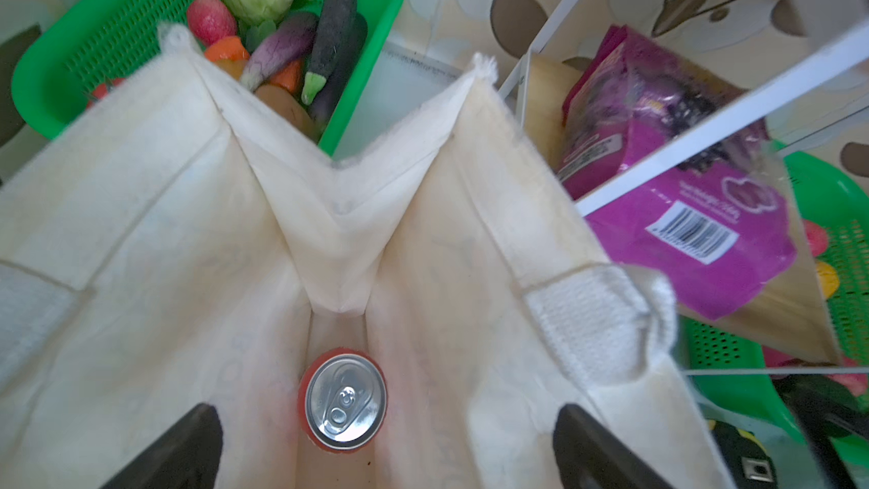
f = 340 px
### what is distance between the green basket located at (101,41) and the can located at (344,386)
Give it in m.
0.379 m.

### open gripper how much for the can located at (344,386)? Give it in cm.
5.9 cm.

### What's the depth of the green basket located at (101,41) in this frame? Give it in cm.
33.0 cm.

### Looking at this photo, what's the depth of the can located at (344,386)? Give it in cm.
23.3 cm.

